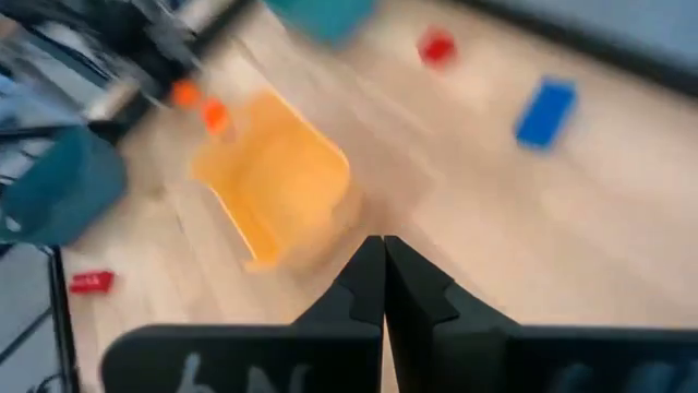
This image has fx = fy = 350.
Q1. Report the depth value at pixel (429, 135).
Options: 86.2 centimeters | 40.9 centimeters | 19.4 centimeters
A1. 40.9 centimeters

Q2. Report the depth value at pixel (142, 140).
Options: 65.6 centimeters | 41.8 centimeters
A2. 65.6 centimeters

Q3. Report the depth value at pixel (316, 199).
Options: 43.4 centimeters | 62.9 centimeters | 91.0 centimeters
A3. 43.4 centimeters

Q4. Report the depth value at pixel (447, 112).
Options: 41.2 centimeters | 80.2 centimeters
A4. 41.2 centimeters

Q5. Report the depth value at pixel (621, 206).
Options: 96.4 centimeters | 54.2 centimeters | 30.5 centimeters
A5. 30.5 centimeters

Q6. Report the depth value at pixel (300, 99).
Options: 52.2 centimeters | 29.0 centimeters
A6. 52.2 centimeters

